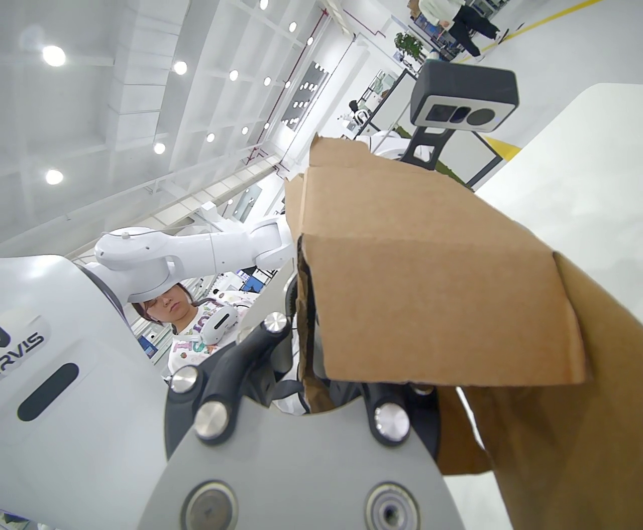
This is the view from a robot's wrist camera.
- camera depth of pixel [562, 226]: 27.5 cm
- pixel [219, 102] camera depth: 477.4 cm
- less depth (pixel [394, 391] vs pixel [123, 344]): pixel [394, 391]
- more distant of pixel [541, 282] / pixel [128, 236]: pixel [128, 236]
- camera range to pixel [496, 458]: 7.1 cm
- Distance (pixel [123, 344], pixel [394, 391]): 40.8 cm
